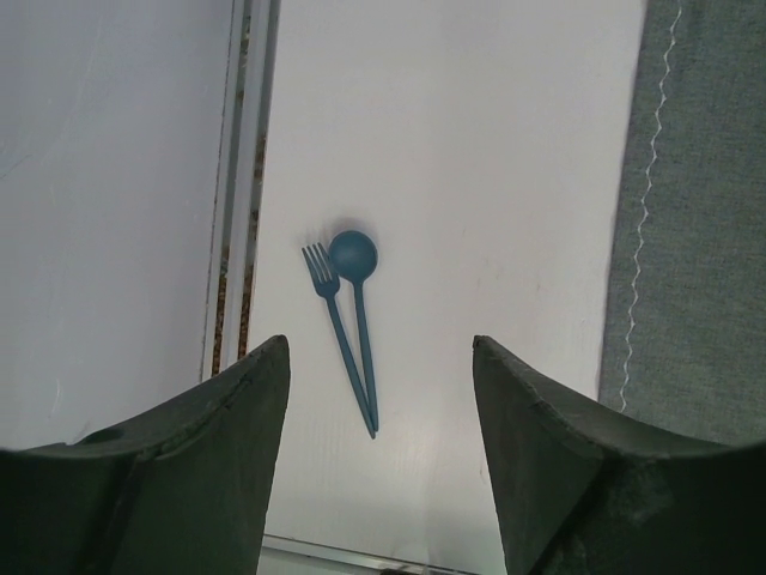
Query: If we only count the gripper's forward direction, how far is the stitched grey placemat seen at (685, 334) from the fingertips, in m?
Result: Ignoring sideways offset, the stitched grey placemat seen at (685, 334) is ahead of the fingertips along the approach axis by 0.130 m.
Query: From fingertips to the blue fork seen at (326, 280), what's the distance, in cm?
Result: Straight-line range from the fingertips to the blue fork seen at (326, 280): 26.9 cm.
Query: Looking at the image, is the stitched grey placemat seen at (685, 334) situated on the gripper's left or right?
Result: Relative to the end effector, the stitched grey placemat seen at (685, 334) falls on the right.
